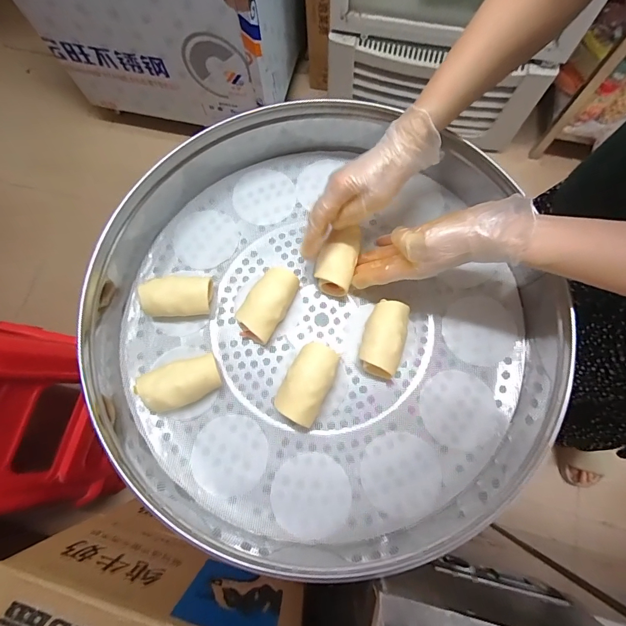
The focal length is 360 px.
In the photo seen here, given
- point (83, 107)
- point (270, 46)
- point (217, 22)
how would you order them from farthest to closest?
point (83, 107) > point (270, 46) > point (217, 22)

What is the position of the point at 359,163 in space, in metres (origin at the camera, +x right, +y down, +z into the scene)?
(0.051, -0.163, 0.389)

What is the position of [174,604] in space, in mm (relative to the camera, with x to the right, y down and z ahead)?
(-173, 364, 446)

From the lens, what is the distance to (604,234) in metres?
0.306

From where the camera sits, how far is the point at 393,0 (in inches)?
37.59

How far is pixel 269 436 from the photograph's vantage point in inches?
16.64

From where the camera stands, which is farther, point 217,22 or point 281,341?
point 217,22

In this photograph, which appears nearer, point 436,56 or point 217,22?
point 217,22

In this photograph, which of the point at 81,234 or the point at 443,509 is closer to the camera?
the point at 443,509

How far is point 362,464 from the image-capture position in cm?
41.3

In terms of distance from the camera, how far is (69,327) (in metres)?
1.331

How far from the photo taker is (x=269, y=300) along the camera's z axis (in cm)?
42.6

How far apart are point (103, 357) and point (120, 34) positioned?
38.80 inches

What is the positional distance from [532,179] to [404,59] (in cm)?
63.5

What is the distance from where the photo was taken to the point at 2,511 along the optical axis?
0.672 meters

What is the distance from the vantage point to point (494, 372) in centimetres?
43.4

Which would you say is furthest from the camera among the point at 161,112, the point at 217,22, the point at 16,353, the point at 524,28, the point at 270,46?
the point at 161,112

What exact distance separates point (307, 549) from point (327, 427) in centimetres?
12.7

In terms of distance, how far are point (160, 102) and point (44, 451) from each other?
107.5 cm

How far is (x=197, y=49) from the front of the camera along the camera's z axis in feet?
3.115

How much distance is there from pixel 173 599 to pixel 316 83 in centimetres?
151.7

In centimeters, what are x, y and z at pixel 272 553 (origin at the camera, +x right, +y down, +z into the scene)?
(-4.4, 25.9, 38.4)

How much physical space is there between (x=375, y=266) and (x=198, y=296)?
0.715ft
